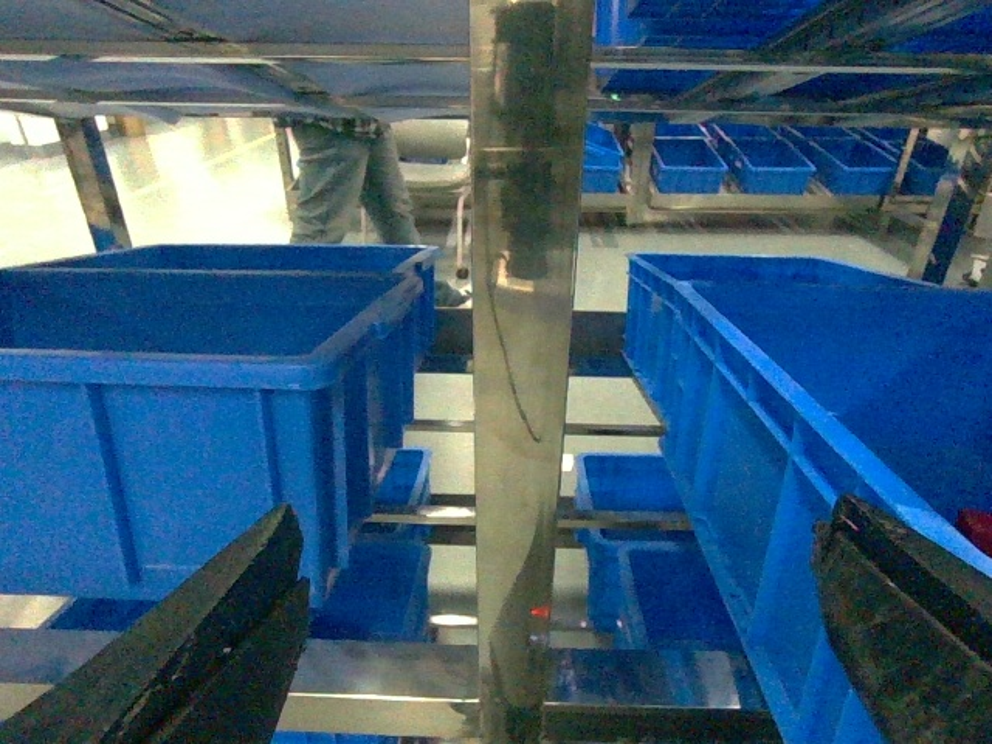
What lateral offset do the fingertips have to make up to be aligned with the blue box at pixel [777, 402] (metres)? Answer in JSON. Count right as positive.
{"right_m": 0.138}
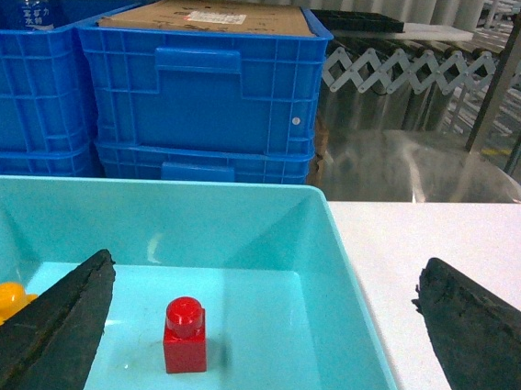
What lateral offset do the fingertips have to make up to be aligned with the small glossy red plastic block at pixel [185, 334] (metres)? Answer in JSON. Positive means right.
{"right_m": -0.046}
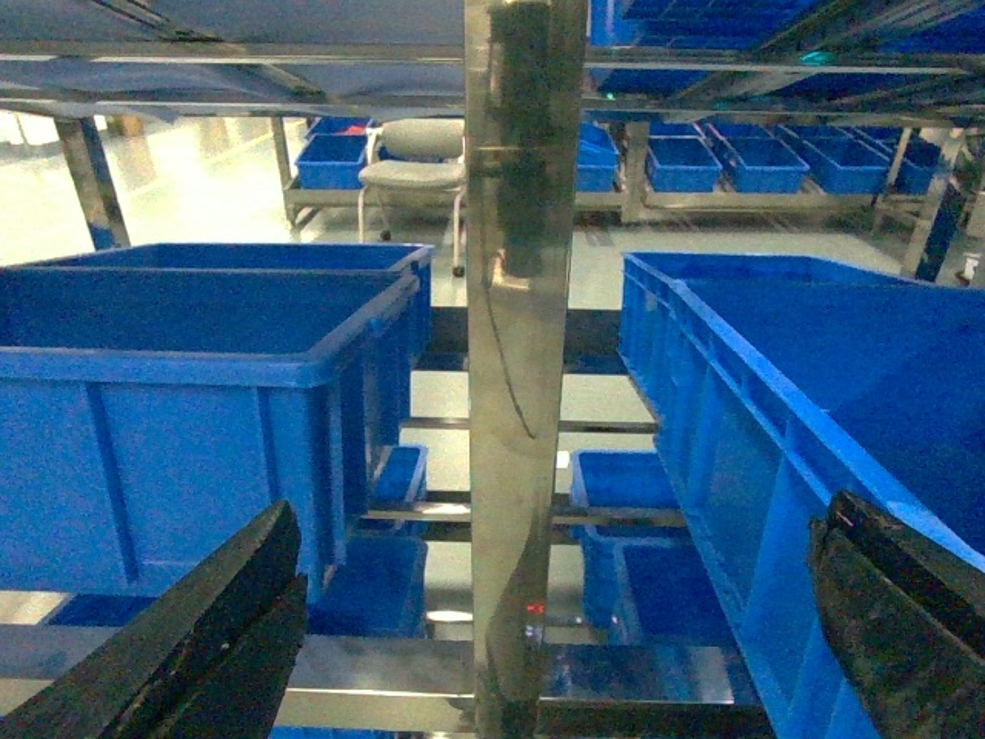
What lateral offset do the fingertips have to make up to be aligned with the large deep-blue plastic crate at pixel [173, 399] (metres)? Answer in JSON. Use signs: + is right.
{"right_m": -0.204}
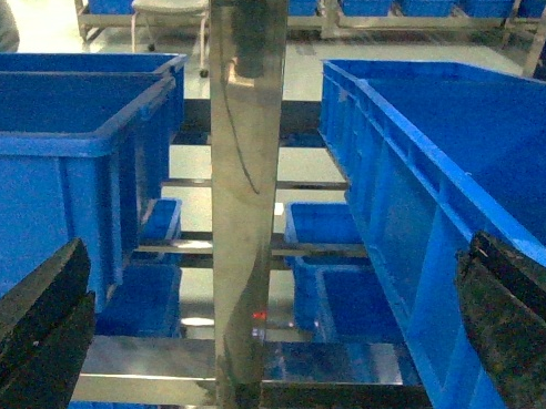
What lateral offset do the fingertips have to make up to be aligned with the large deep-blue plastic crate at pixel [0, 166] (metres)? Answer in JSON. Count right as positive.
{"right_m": -0.202}
